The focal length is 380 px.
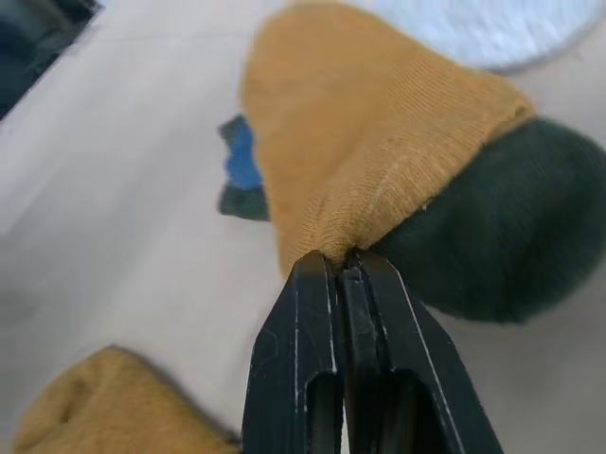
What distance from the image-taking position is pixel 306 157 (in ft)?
0.434

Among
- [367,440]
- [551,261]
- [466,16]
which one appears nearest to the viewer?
[367,440]

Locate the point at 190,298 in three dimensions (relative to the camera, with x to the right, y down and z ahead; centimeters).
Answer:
(-5.1, 3.4, 17.8)

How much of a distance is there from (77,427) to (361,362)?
0.146m

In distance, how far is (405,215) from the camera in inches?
3.76

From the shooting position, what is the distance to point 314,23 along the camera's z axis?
0.171 meters

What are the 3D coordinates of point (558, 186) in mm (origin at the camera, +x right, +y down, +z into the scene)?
(64, -10, 91)

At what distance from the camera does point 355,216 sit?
0.093m

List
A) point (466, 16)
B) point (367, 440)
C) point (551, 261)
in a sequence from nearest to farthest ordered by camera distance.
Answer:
point (367, 440) < point (551, 261) < point (466, 16)

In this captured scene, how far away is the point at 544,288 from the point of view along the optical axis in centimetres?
8.7

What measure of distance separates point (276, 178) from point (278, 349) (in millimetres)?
81

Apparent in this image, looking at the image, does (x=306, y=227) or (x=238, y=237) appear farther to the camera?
(x=238, y=237)

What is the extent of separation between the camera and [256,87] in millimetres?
172

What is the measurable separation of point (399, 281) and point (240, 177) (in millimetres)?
106

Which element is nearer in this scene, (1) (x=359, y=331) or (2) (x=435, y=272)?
(1) (x=359, y=331)

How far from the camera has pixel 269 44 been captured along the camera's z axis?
0.587 feet

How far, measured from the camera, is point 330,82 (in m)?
0.151

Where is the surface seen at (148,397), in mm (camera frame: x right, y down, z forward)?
(-61, 70, 151)

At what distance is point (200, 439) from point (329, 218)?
0.098m

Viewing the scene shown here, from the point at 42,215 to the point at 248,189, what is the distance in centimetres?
23.8

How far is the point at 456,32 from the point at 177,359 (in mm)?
185

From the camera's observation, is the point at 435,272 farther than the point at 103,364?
No

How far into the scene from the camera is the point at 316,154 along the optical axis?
130 millimetres
